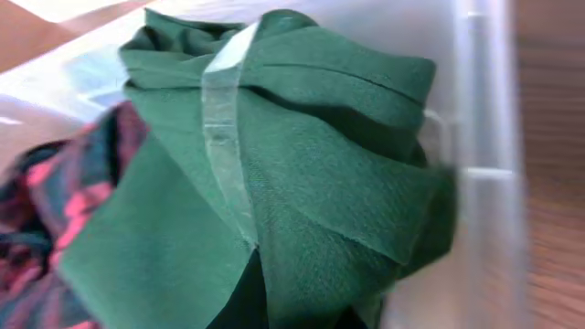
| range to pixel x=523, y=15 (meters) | 0.18 |
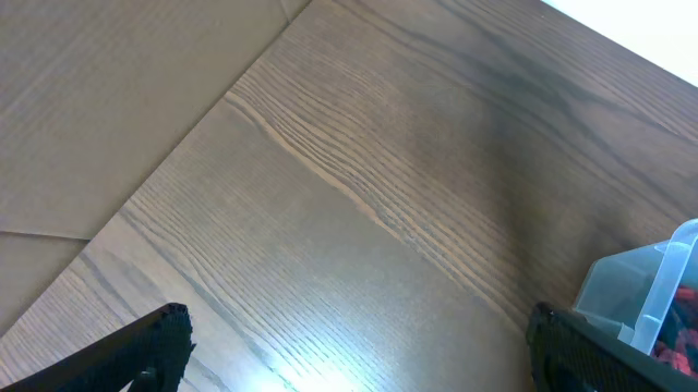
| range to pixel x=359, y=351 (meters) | 0.37 |
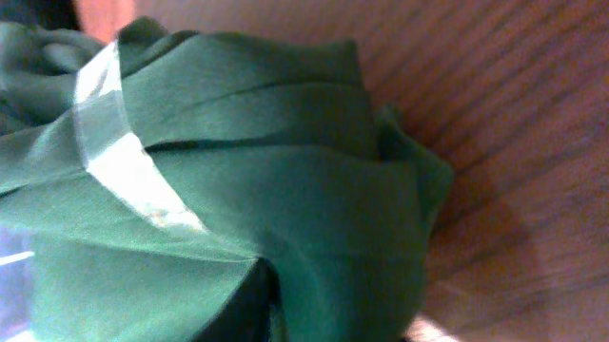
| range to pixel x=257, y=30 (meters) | 0.10 |
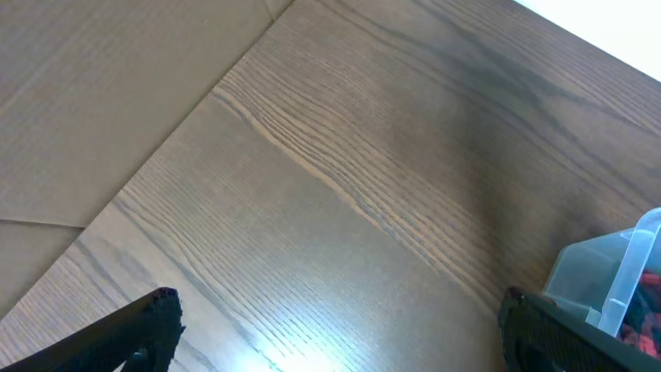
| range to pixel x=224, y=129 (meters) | 0.44 |
